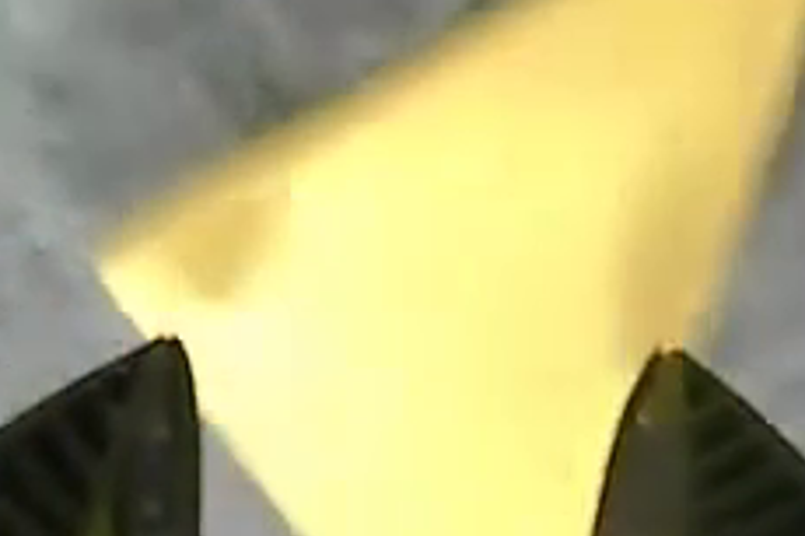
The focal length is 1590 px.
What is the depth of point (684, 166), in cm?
13.1
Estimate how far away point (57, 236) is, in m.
0.143
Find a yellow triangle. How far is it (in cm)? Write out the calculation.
Pixel: (418, 292)
Edges: (232, 158), (701, 323)
Apparent span = √((701 − 232)² + (323 − 158)²) = 497 px
Real span ≈ 4.3 cm
Depth = focal length × real span ÷ apparent span = 1590 × 4.3 ÷ 497 = 13.8 cm
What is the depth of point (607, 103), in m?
0.129
